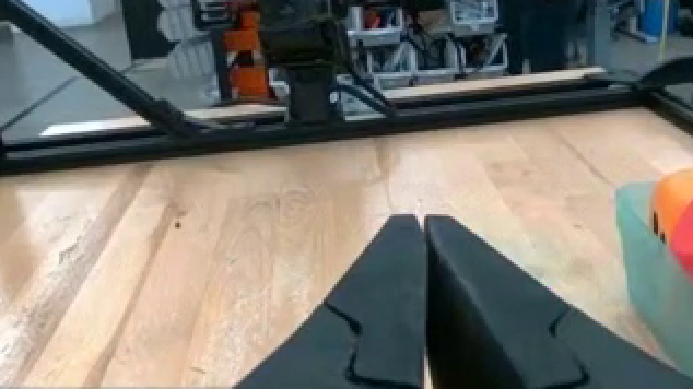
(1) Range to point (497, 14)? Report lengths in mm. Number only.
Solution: 2226
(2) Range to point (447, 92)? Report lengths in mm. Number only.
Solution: 830
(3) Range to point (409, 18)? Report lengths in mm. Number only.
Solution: 2295
